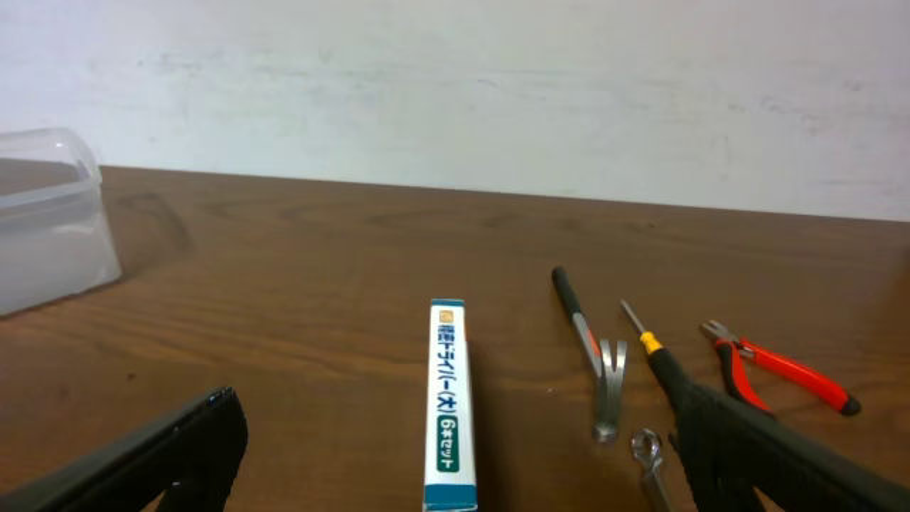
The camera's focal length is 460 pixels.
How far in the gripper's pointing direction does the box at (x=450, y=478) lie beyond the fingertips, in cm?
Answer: About 5.0 cm.
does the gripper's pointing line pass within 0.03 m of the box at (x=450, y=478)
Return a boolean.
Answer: False
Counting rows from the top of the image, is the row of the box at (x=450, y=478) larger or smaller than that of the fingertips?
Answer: The row number is larger for the box at (x=450, y=478).
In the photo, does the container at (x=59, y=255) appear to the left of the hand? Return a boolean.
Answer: True
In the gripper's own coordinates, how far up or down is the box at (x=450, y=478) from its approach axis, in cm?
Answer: The TCP, moving up or down in gripper coordinates to center on the box at (x=450, y=478), needs to go 7.7 cm down.
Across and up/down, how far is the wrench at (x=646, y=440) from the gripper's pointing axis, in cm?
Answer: To line the gripper up with the wrench at (x=646, y=440) in its own frame, it should move 12.1 cm to the right and 15.4 cm down.
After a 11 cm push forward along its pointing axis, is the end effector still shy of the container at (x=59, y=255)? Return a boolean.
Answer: True
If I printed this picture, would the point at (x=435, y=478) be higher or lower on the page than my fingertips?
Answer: In the picture, the point at (x=435, y=478) appears lower than the fingertips.
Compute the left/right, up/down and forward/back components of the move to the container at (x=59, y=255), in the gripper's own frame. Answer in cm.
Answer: In the tool frame, the offset from the fingertips to the container at (x=59, y=255) is 31.8 cm to the left, 8.3 cm down and 26.0 cm forward.
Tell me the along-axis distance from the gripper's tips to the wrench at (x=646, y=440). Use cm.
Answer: 14.2 cm forward.
